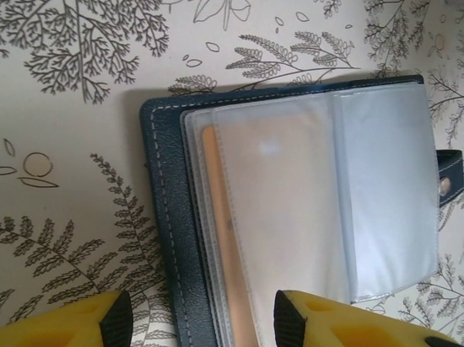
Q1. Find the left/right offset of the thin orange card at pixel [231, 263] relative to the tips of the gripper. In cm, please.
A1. Close to 1.0cm to the right.

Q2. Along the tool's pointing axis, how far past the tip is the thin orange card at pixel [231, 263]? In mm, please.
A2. Still 23mm.

